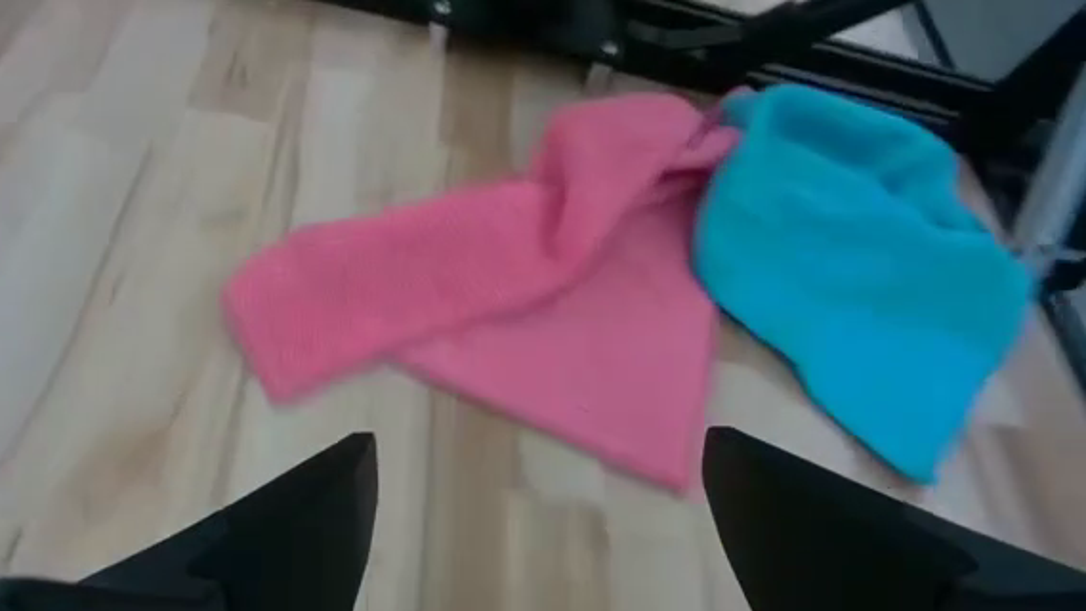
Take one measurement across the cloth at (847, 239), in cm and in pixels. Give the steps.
True size: about 21.3 cm
Endpoints: (726, 118), (986, 378)
Apparent size = sqrt((986 - 726)^2 + (378 - 118)^2) = 368 px
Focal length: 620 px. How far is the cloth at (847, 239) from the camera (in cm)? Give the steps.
Depth = focal length * true size / apparent size = 620 * 21.3 / 368 = 35.9 cm
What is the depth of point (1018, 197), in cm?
44.5
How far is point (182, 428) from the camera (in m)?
0.244
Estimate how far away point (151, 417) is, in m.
0.243
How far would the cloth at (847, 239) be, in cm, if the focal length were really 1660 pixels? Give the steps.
Depth = focal length * true size / apparent size = 1660 * 21.3 / 368 = 96.1 cm
